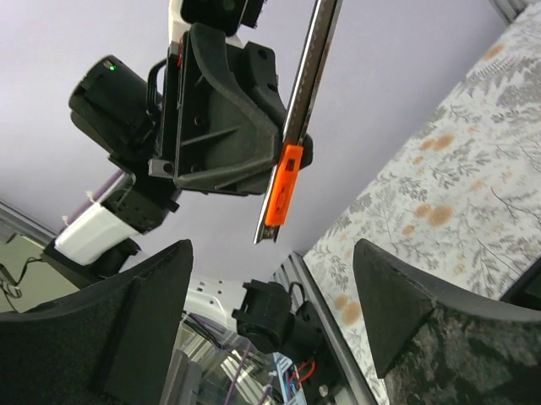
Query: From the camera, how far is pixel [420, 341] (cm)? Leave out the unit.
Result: 8.0
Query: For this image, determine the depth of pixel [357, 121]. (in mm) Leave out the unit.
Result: 740
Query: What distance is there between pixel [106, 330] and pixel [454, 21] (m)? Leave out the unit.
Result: 0.873
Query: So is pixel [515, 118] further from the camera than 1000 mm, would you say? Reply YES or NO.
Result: NO
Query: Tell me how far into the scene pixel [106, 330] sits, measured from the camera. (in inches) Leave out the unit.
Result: 2.9
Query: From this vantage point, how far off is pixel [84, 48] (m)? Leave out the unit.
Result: 0.621
